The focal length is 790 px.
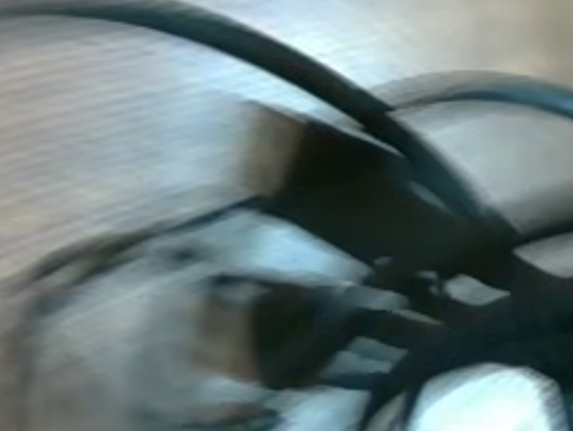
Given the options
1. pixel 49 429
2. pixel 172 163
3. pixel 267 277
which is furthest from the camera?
pixel 267 277

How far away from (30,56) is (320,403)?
0.474ft

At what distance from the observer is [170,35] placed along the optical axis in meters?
0.247

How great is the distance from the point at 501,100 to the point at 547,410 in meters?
0.156

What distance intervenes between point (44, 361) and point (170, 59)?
0.093m

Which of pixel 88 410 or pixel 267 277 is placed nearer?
pixel 88 410

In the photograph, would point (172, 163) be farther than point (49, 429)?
Yes

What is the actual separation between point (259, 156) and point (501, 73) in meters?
0.140

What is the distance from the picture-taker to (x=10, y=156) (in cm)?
21.9

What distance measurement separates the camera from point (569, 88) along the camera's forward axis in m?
0.382

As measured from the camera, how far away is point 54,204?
22.6 cm

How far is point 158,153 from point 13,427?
8.4cm

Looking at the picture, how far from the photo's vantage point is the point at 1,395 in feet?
0.712

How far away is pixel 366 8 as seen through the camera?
0.295 m

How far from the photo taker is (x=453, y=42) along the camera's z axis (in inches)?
12.83

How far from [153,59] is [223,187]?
0.043 meters

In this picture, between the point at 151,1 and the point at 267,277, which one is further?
the point at 267,277

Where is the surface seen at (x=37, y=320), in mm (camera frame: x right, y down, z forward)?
(-64, 28, 223)

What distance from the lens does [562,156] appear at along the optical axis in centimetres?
37.8

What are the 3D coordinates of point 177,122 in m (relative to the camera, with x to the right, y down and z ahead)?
(-0.031, -0.027, 0.249)

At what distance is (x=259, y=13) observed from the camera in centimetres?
26.7

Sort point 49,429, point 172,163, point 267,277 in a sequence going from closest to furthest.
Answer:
point 49,429, point 172,163, point 267,277

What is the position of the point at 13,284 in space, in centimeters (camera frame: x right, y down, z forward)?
(-6.8, 1.8, 21.9)
